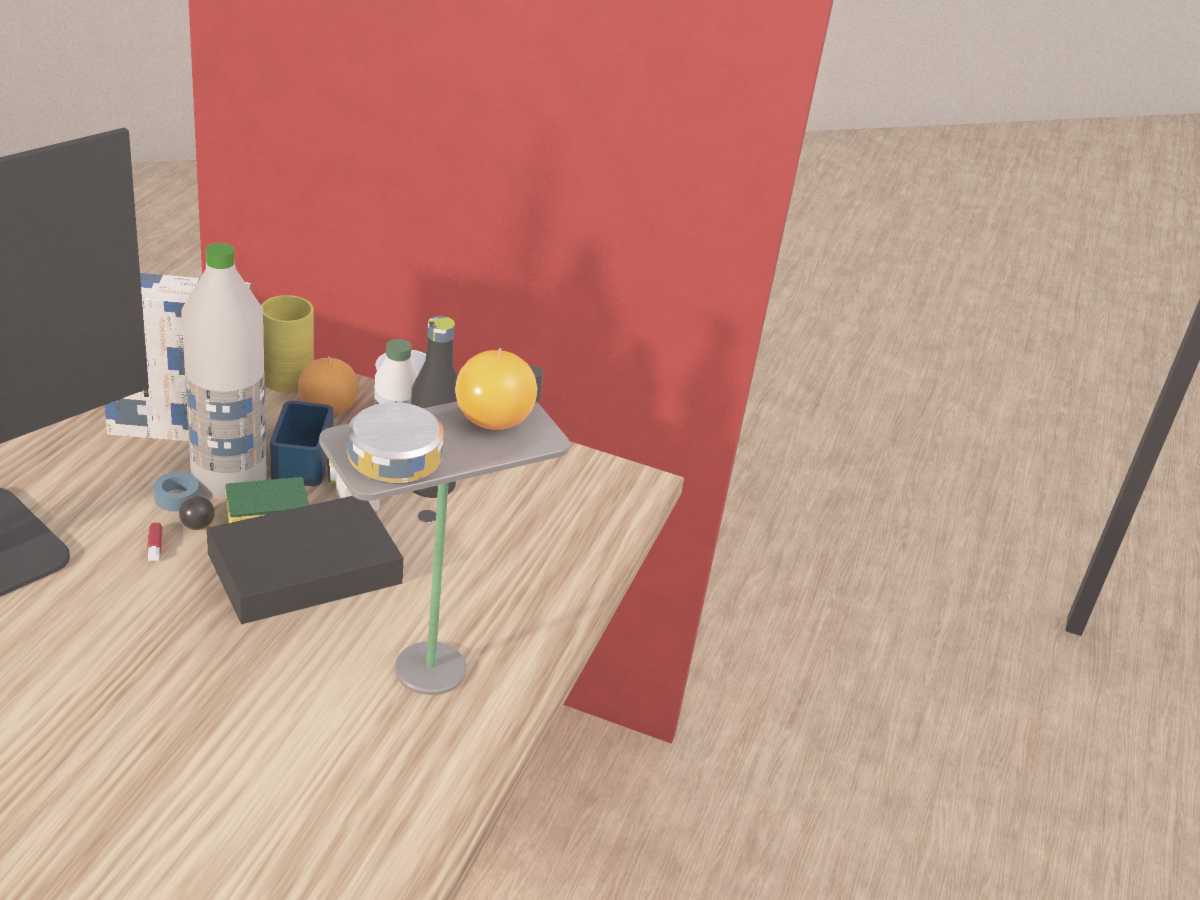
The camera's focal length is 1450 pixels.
Measured from the camera, the sponge located at 264,497 is 1.67 m away.
The range from the camera to the box located at 303,557 is 1.59 m.
The z-distance from the camera to the point at 409,397 is 1.76 m.
